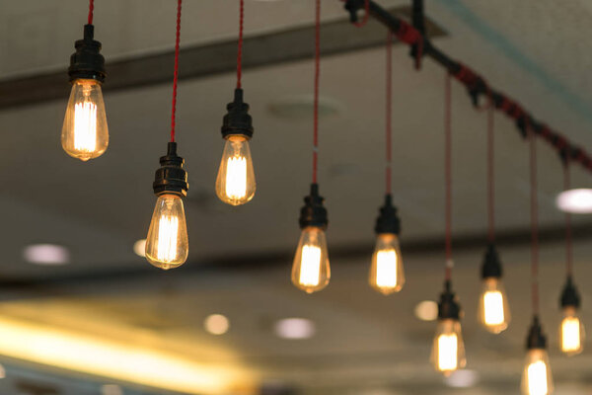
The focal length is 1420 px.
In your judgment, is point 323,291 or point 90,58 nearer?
point 90,58

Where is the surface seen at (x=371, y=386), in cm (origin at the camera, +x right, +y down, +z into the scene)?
(63, 157, 1177)

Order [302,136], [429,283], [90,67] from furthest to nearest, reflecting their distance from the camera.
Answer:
[429,283] > [302,136] > [90,67]

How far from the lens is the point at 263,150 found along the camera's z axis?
4705 mm

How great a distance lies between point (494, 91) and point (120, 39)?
0.98 metres

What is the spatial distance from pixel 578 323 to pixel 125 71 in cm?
151

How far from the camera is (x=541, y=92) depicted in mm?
3977

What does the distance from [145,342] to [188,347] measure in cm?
40

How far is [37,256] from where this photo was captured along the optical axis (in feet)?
23.2

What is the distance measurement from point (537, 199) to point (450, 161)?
675 millimetres

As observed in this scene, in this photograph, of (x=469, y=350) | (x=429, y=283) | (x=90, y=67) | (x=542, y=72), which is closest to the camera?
(x=90, y=67)

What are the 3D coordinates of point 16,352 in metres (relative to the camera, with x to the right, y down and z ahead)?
(-1.88, 1.04, 9.50)

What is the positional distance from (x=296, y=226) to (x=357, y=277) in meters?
1.27

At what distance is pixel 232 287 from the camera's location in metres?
7.85

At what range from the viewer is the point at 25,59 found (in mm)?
3786

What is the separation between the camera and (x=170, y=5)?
333 centimetres

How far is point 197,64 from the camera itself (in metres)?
3.81

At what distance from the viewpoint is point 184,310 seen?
8849 millimetres

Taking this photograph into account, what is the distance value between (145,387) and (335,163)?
646cm

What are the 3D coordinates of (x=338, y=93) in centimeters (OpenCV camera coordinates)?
(12, -30, 404)

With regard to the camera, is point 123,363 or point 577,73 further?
point 123,363

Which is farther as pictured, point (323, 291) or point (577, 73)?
point (323, 291)

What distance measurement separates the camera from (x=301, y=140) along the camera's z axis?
456 centimetres
